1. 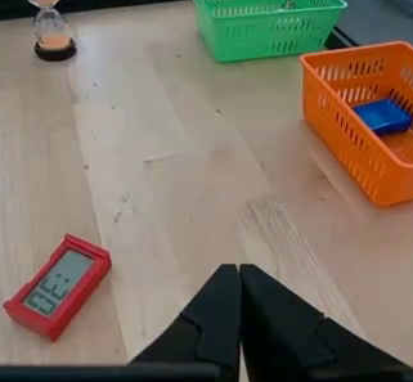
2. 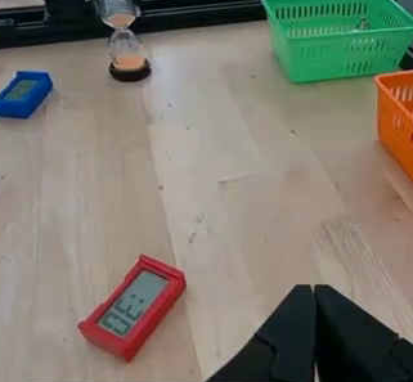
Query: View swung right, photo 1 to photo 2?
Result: no
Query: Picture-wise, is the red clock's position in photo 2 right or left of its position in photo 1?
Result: right
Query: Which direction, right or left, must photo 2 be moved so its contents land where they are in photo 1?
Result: left
